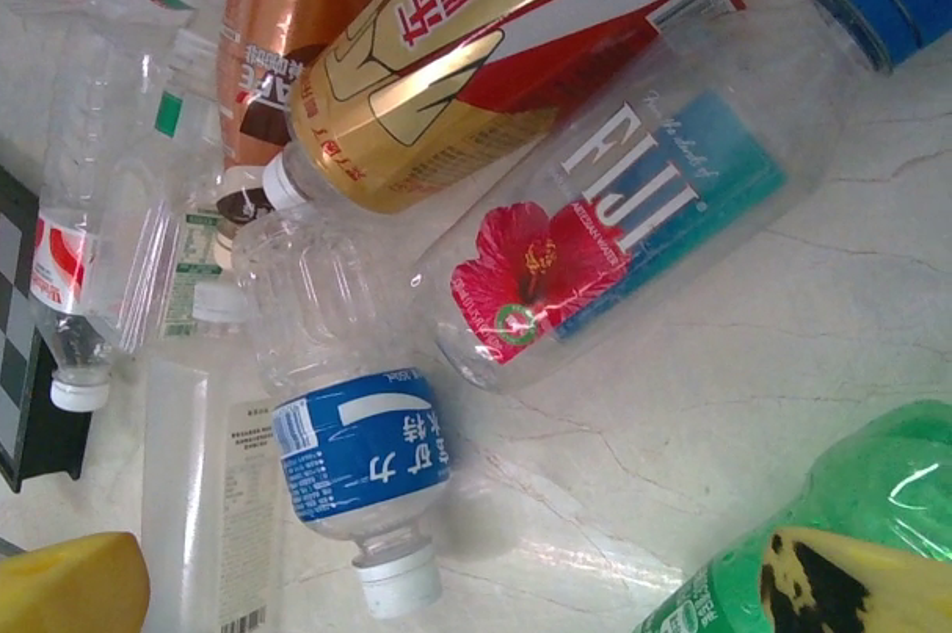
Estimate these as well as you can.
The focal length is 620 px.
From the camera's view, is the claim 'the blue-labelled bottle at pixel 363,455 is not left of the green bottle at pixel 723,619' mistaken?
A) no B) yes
B
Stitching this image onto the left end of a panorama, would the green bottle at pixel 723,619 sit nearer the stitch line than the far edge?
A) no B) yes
B
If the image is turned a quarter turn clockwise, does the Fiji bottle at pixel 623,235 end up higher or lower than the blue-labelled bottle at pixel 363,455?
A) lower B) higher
A
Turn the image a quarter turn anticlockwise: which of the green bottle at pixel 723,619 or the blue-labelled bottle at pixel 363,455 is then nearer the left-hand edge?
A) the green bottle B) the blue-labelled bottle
B
